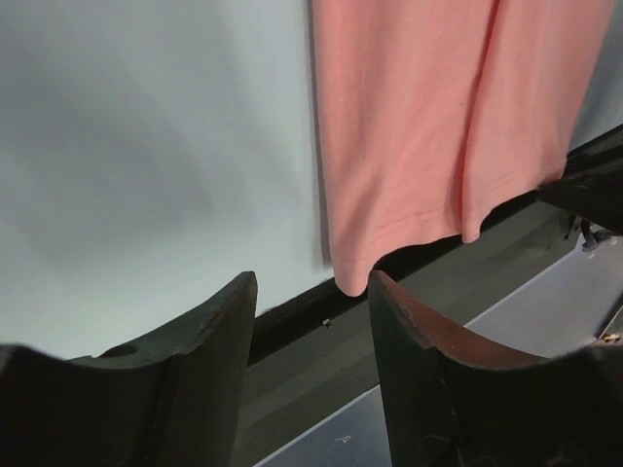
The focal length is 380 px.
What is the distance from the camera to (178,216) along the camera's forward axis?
0.162 meters

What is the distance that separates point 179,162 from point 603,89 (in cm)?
32.2

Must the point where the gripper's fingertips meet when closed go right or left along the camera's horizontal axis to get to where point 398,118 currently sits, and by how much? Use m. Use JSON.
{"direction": "right", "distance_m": 0.042}

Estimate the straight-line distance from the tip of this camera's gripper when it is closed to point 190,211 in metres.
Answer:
0.061

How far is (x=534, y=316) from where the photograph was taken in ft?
1.626

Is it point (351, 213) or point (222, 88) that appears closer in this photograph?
point (222, 88)

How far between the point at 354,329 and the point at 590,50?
24.2 cm

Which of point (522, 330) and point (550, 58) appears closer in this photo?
point (550, 58)

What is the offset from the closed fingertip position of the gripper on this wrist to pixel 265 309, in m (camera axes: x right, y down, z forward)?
(-0.027, 0.026, 0.075)

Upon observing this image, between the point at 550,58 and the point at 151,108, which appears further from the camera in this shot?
the point at 550,58

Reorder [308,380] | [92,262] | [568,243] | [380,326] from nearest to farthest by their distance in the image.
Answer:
[380,326] → [92,262] → [308,380] → [568,243]

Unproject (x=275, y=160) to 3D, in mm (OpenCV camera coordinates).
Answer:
(-18, -35, 172)

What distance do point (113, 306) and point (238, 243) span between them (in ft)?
0.205

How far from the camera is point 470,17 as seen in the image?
17.7 cm

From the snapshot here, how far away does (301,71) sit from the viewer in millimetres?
154

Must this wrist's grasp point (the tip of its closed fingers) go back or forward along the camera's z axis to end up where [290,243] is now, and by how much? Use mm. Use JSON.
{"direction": "forward", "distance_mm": 56}

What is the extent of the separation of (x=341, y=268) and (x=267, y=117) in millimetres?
94

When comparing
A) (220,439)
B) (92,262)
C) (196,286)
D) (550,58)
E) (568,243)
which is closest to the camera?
(220,439)

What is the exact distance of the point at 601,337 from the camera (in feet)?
2.661

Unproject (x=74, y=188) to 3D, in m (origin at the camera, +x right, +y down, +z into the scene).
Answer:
(-0.086, -0.017, 0.134)

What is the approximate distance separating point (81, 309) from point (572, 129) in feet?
1.082

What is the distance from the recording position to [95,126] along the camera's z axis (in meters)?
0.127

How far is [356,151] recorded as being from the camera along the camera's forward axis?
18.1cm

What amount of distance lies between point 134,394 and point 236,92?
0.123 metres

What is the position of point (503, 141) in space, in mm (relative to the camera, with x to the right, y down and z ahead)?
(121, -61, 241)

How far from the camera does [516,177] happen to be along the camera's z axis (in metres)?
0.277

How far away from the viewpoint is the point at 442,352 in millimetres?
72
